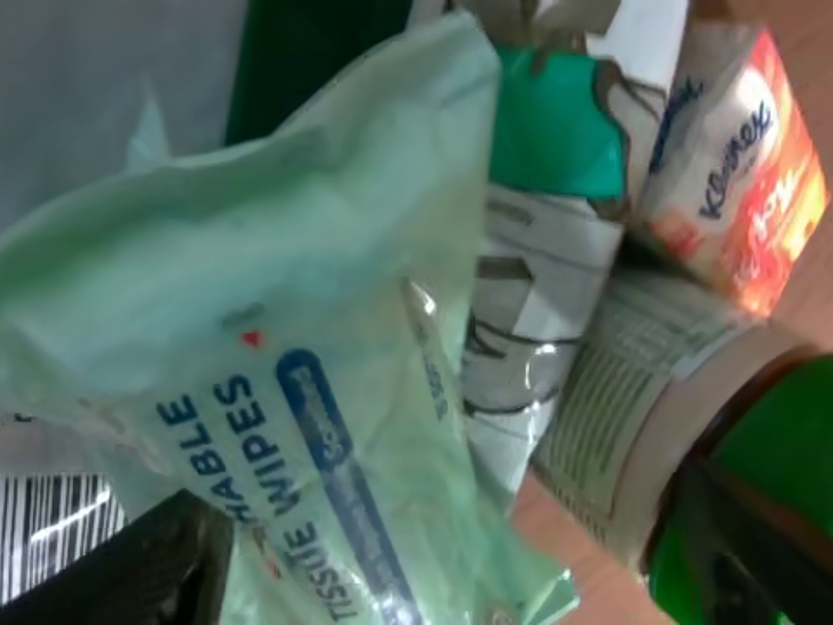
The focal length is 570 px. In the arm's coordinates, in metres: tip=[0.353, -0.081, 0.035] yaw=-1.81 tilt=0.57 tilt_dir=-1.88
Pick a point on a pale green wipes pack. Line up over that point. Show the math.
Pale green wipes pack: at (210, 313)
Where the gripper would land: (441, 516)
Error right in the picture ≈ -0.030 m
Error up in the picture ≈ 0.046 m
Picture right, in the arm's axes = (cos(yaw), sin(yaw)) = (cos(-1.81), sin(-1.81)) = (-0.237, -0.972)
Picture up, in the arm's axes = (-sin(yaw), cos(yaw)) = (0.972, -0.237)
Move = error right × picture right + error up × picture up = -0.030 × (-0.237, -0.972) + 0.046 × (0.972, -0.237) = (0.052, 0.018) m
New position = tip + move = (0.353, -0.081) + (0.052, 0.018) = (0.405, -0.063) m
Distance to move = √(0.052² + 0.018²) = 0.055 m
Lined up before moving (within 0.02 m)? 0.055 ≥ 0.02, so no
